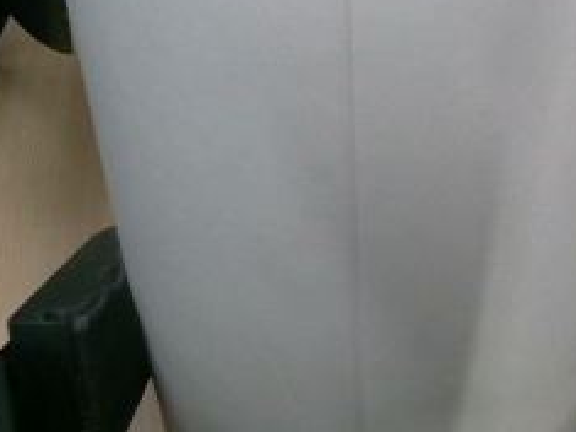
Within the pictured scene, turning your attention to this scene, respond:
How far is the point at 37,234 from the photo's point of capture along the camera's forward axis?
25.0cm

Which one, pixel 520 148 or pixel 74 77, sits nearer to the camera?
pixel 520 148

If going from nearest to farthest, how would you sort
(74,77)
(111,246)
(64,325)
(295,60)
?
(295,60)
(64,325)
(111,246)
(74,77)

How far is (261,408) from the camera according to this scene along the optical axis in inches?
2.41

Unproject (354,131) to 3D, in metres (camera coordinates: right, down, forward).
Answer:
(0.006, -0.007, 0.046)

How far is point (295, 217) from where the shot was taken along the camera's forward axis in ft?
0.16

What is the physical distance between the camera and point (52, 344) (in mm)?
65

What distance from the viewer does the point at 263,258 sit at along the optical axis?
0.05 metres

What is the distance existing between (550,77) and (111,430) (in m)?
0.07

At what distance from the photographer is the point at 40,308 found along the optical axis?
68 mm

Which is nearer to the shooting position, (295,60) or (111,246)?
(295,60)

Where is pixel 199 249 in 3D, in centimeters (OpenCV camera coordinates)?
(-0.9, 0.3, 5.6)

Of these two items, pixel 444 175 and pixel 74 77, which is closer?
pixel 444 175

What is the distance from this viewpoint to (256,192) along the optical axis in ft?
0.16

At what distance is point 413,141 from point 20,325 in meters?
0.05

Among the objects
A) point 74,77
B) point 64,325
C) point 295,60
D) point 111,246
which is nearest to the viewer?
point 295,60

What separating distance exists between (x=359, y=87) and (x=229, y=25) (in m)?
0.01

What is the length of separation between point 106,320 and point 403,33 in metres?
0.05

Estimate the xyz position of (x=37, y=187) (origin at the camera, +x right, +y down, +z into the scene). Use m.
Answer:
(-0.124, -0.014, 0.269)

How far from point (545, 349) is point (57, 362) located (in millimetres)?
58

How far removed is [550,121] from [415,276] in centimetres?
1.9

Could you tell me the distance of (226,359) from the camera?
0.06 m

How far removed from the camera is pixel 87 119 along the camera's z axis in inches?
11.67
